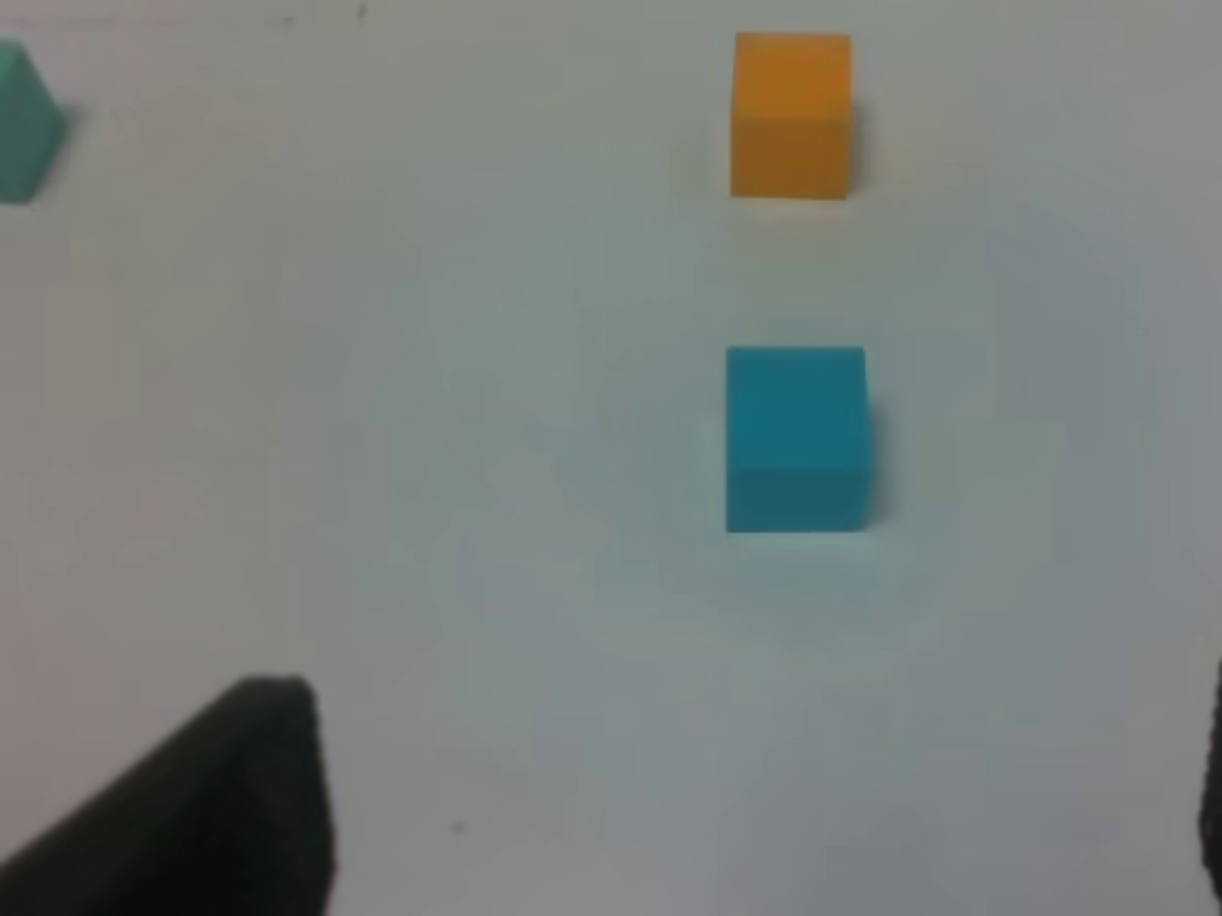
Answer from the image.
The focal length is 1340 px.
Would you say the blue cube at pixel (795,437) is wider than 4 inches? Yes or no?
No.
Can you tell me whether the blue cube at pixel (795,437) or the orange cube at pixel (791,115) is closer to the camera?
The blue cube.
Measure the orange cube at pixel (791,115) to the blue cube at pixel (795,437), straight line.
About 5.0 inches.
